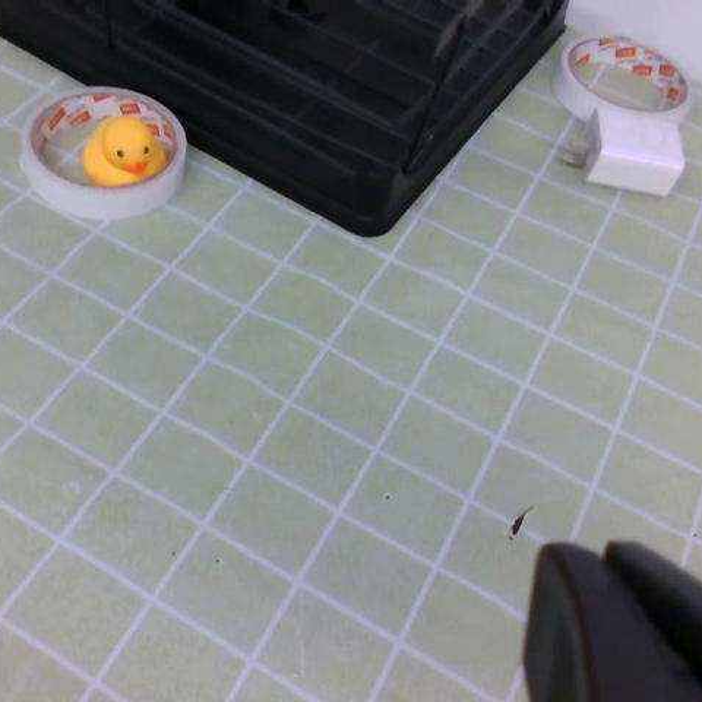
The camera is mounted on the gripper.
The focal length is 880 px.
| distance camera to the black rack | 58.0cm. |
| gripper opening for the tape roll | 9.3cm. |
